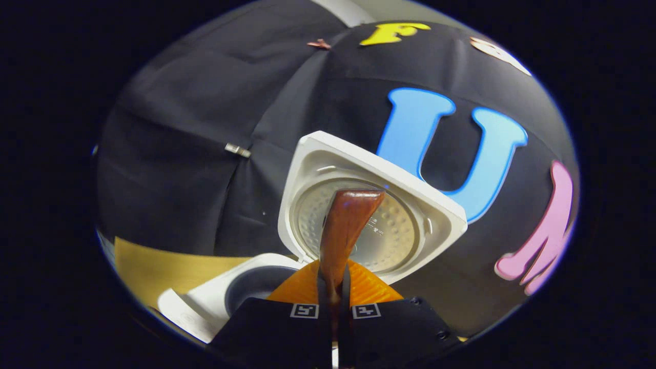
Q: From the camera, how far is point <452, 247> in centimetres? Return JSON.
A: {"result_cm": 24.0}
Q: how far past point <376, 96> is point <231, 241>, depth-wise
Use centimetres. Return JSON.
A: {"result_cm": 26.8}
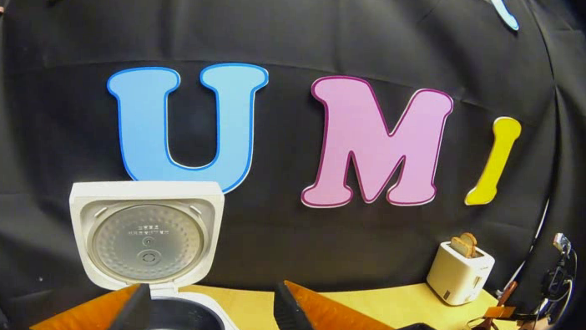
Q: From the camera, how far is point <396, 58> in centimetres? Return JSON.
A: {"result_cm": 51.9}
Q: how far past point <147, 119> is point <376, 302>, depth-wise
Use centimetres. Return JSON.
A: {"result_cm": 18.0}
